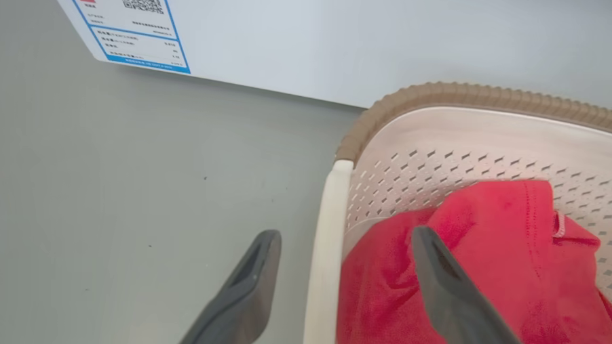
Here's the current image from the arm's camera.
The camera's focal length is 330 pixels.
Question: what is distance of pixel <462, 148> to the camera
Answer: 0.194 meters

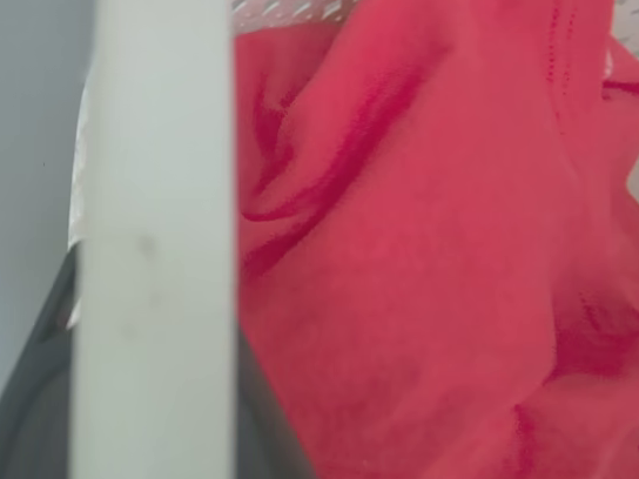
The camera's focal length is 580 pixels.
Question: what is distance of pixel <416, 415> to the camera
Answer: 0.143 meters

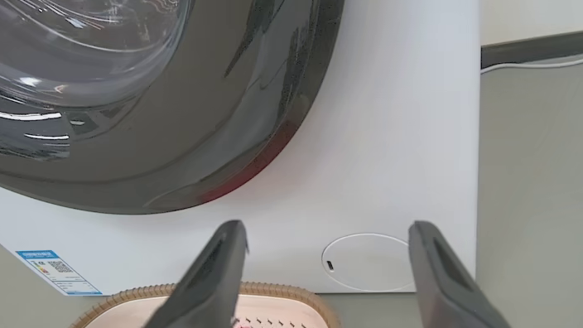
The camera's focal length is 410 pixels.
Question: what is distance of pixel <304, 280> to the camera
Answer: 0.480 meters

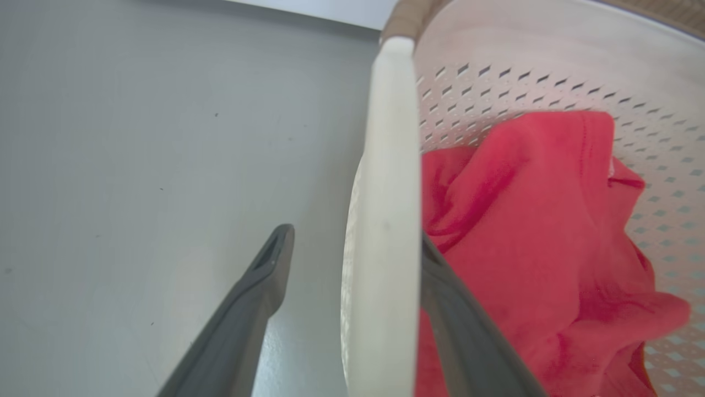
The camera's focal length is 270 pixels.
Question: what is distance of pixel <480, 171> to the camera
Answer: 0.145 meters

